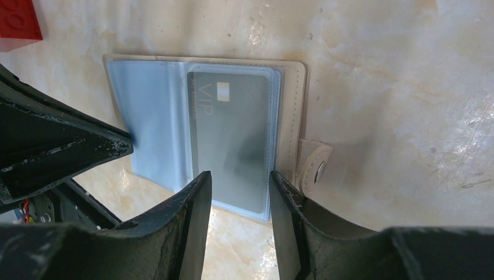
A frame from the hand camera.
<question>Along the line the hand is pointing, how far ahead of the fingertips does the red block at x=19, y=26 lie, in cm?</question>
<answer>approximately 15.1 cm</answer>
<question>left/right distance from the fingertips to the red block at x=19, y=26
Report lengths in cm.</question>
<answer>20.7 cm left</answer>
